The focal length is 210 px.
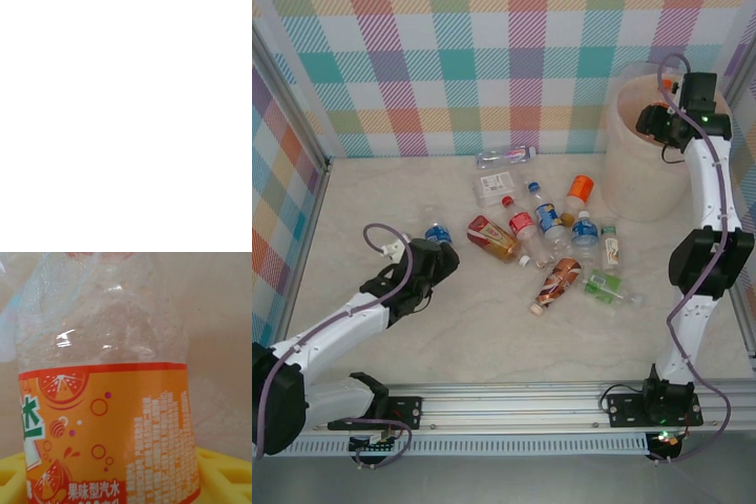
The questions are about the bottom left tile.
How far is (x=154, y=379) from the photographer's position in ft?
0.21

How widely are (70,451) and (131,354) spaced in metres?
0.04

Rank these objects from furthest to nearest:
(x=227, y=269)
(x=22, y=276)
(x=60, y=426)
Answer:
(x=227, y=269) > (x=22, y=276) > (x=60, y=426)

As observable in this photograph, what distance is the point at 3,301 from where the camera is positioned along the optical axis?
130 mm

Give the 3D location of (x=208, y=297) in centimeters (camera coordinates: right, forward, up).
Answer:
(6.7, 17.2, 6.6)

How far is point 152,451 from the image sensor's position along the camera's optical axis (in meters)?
0.06

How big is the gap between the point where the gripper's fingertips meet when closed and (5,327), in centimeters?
11.5

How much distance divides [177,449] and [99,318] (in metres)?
0.05

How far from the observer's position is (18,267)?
0.13 metres

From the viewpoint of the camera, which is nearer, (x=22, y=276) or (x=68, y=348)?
(x=68, y=348)

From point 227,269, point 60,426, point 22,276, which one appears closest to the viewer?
point 60,426

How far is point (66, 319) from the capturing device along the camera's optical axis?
74 millimetres

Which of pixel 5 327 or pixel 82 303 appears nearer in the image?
pixel 82 303

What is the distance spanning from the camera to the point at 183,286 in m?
0.18

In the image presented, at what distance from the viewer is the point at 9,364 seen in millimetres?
144

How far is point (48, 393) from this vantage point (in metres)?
0.06

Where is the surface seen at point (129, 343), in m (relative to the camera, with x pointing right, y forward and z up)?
(0.001, 0.071, 0.012)

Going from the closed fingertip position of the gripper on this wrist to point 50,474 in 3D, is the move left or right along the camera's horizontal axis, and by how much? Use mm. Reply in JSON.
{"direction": "left", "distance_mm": 17}

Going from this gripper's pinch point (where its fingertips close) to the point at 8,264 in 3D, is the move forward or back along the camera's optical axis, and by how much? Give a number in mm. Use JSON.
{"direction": "forward", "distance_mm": 31}

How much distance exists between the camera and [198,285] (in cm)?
17.4

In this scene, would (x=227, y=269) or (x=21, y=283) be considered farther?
(x=227, y=269)

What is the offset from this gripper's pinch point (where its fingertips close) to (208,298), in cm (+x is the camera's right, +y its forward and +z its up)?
(7.1, 8.0, 10.1)

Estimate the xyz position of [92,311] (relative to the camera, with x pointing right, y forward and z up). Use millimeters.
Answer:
(-12, 75, 24)

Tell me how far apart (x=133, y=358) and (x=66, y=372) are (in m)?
0.02

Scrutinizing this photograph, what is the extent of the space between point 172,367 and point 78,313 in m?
0.04

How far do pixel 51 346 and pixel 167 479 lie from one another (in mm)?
57
